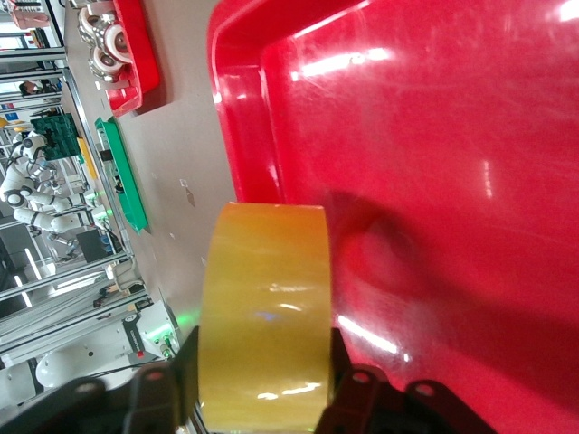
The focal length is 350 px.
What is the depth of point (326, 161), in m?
0.207
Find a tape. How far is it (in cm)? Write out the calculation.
Pixel: (264, 306)
Opposite edges: (200, 317), (330, 321)
Span in the image = sqrt((330 - 200)**2 + (321 - 317)**2) = 130 px
Real span ~ 4.9 cm
Depth = focal length * real span / span in the image = 350 * 4.9 / 130 = 13.2 cm
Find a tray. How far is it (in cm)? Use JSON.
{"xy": [434, 154], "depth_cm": 14.4}
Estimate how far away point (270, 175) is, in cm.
25.6
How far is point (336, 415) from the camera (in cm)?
9.0
